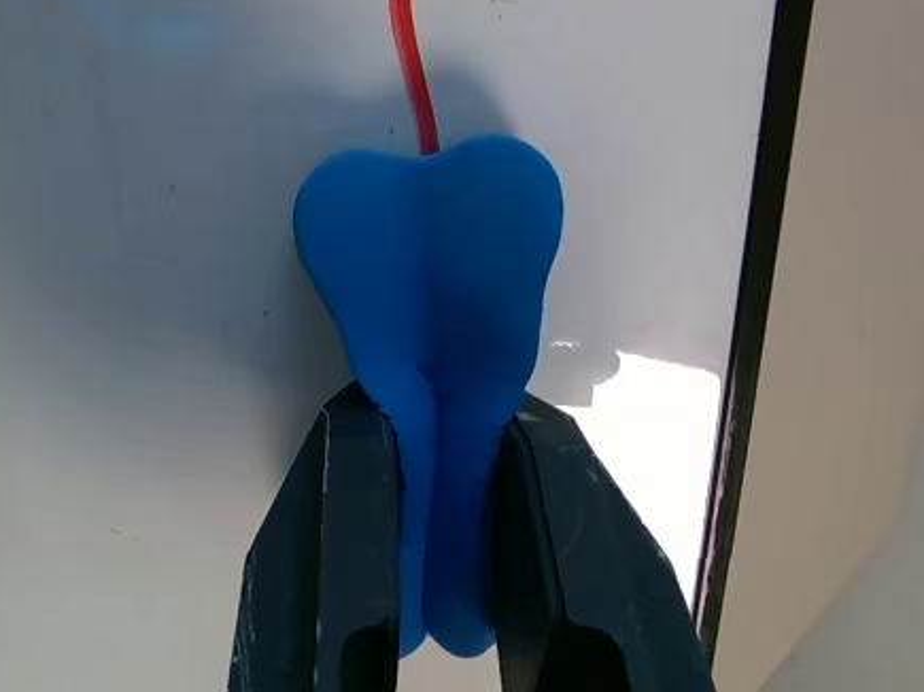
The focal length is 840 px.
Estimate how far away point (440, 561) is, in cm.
11.1
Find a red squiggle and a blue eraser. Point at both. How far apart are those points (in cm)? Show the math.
Red squiggle: pixel (398, 5), depth ≈ 12.7 cm
Blue eraser: pixel (428, 253), depth ≈ 10.5 cm
Offset across the image ≈ 4.1 cm
Depth offset = 12.7 - 10.5 = 2.2 cm
Distance = √(offset across the image² + depth offset²) = √(4.1² + 2.2²) = 4.7 cm
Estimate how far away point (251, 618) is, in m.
0.081
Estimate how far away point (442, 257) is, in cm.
10.5
